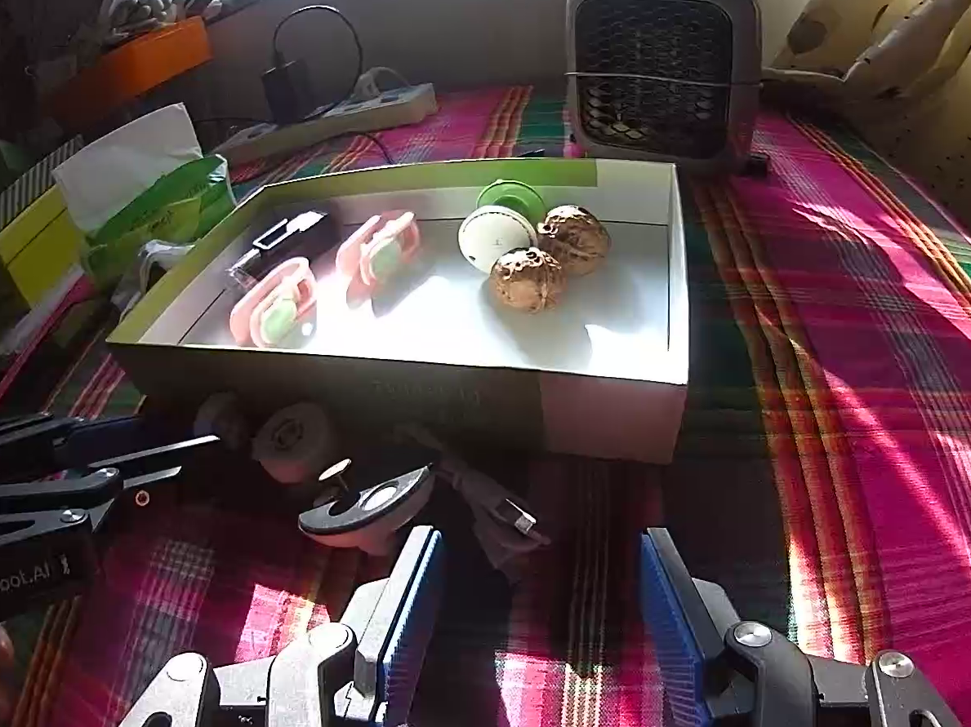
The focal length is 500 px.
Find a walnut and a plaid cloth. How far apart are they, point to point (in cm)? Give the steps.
Walnut: at (527, 279), depth ≈ 18.1 cm
Plaid cloth: at (898, 467), depth ≈ 13.7 cm
Gap across the image ≈ 14.3 cm
Depth gap = 18.1 - 13.7 = 4.4 cm
Straight-line distance = sqrt(gap across the image^2 + depth gap^2) = sqrt(14.3^2 + 4.4^2) = 15.0 cm
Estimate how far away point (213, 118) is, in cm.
54.1
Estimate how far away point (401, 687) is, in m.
0.07
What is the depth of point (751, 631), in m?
0.07
